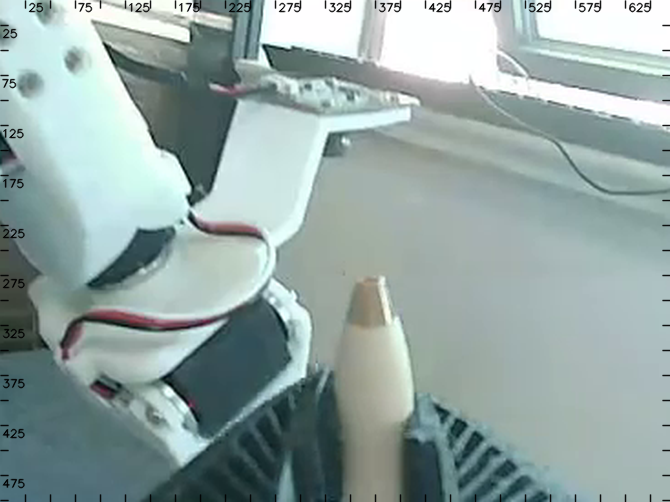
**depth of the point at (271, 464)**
Around 106 mm.

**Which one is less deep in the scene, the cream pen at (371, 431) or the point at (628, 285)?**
The cream pen at (371, 431).

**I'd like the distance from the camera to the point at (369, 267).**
Around 715 mm.

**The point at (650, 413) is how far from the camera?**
Around 537 mm.

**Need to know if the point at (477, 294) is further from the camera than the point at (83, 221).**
Yes.

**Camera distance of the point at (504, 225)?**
Around 600 mm.

